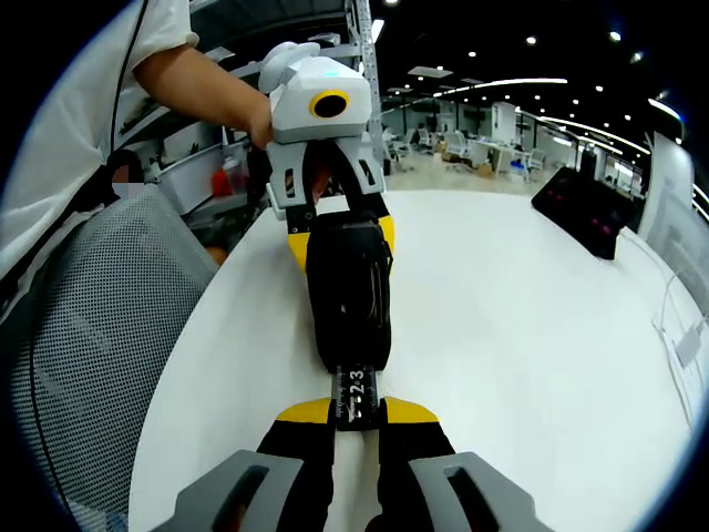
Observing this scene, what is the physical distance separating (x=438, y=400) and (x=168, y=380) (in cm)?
20.2

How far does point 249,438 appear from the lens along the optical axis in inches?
4.20

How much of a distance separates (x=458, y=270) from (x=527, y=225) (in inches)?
8.42

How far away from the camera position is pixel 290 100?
0.375ft

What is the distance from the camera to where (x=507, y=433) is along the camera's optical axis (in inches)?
3.76

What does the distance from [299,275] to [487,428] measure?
208mm

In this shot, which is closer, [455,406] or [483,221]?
[455,406]

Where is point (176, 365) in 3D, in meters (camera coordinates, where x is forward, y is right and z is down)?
(0.145, -0.152, 0.069)

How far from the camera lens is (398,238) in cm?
27.8

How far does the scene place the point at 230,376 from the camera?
141 mm

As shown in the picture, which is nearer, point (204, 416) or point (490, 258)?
point (204, 416)

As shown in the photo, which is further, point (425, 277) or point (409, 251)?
point (409, 251)

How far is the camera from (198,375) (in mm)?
140

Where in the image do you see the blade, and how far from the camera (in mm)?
[355, 395], 117 mm

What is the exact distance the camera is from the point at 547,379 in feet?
0.378

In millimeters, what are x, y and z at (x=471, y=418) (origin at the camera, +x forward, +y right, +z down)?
(109, 67, 80)

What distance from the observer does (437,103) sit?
3.912 m

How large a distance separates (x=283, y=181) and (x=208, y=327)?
144mm
